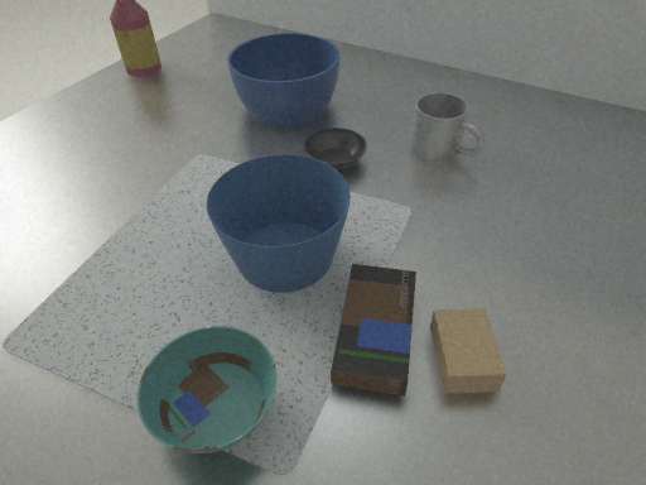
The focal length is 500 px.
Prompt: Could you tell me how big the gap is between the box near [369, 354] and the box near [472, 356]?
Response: Roughly 19 mm.

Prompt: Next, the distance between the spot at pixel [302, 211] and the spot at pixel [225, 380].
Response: Roughly 234 mm.

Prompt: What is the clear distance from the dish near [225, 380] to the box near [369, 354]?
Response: Roughly 52 mm.

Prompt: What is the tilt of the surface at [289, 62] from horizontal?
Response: Roughly 75°.

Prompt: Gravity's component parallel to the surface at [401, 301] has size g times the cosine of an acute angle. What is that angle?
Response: Roughly 90°.

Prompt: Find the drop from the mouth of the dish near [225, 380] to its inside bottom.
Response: Roughly 36 mm.

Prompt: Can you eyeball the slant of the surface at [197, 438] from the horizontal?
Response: Roughly 1°.

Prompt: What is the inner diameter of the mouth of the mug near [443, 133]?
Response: Roughly 68 mm.

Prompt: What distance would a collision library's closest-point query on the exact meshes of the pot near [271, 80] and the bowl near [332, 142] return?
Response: Roughly 52 mm.

